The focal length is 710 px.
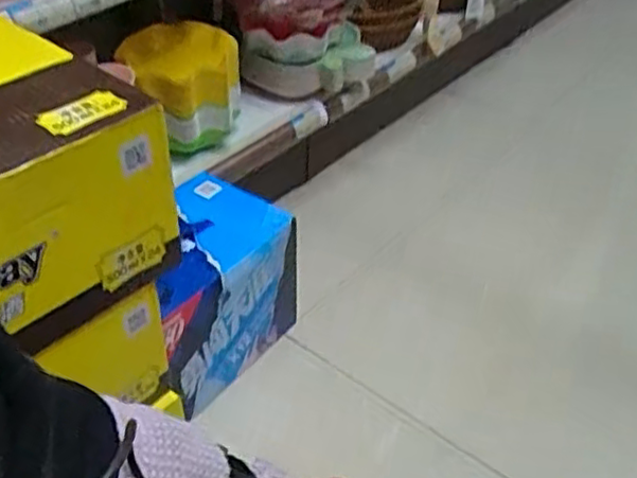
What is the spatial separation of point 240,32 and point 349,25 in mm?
207

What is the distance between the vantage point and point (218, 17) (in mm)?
1296

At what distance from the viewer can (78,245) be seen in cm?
56.2

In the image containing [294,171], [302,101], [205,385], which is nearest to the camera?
[205,385]

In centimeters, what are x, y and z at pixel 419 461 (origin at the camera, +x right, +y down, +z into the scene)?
(12.7, 28.5, 93.4)

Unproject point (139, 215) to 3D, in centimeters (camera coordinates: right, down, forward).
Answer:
(-15.3, -2.0, 59.3)

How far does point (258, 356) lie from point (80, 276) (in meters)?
0.473

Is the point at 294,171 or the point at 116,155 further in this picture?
the point at 294,171

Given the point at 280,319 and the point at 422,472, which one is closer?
the point at 422,472

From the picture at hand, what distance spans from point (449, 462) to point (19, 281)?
2.021ft

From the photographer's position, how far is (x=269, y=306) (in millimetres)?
1002

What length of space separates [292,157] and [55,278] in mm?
922

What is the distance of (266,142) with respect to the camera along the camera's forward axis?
3.839 feet

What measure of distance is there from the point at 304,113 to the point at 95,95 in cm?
72.3

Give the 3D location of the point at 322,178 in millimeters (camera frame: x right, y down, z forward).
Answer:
(7, -123, 1443)

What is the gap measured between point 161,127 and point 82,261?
0.424 ft

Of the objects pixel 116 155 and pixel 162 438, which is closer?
pixel 162 438

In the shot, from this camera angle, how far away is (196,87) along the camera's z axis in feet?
3.369

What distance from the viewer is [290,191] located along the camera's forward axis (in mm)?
1407

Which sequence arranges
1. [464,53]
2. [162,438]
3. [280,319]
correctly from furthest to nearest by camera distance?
[464,53]
[280,319]
[162,438]

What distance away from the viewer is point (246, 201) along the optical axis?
3.190ft

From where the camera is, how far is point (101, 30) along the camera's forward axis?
1.209 metres

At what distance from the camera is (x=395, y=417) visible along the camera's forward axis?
98.3 cm
